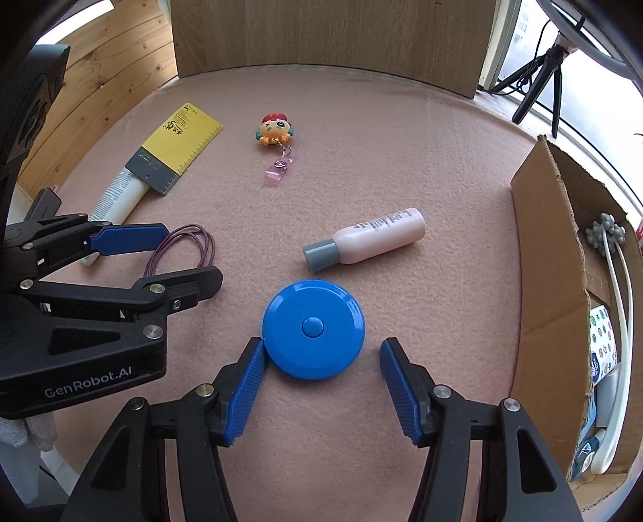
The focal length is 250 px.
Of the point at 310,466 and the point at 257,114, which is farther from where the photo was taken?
the point at 257,114

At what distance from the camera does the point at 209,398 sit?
0.067 metres

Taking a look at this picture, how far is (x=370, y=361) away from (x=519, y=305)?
11.1 cm

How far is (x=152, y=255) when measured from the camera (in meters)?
0.143

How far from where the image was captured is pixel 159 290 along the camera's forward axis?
84mm

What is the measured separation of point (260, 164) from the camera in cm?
17.6

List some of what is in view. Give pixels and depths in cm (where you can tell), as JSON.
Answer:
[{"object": "cardboard box", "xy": [551, 289]}, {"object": "blue round tape measure", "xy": [314, 329], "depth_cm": 10.9}]

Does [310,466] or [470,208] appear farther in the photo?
[470,208]

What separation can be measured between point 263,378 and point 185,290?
0.057 meters

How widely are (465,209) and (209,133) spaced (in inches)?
9.22

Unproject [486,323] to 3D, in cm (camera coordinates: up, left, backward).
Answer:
(-2.7, -9.9, -12.4)

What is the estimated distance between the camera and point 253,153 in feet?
0.597

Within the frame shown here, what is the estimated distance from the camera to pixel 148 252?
147mm

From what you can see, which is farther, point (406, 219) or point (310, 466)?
point (406, 219)

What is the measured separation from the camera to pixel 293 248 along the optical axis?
5.70 inches

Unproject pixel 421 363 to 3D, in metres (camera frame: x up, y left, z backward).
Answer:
(-0.045, -0.052, -0.117)

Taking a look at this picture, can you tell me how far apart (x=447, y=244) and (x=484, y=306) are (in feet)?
0.152

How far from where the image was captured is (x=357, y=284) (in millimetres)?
135
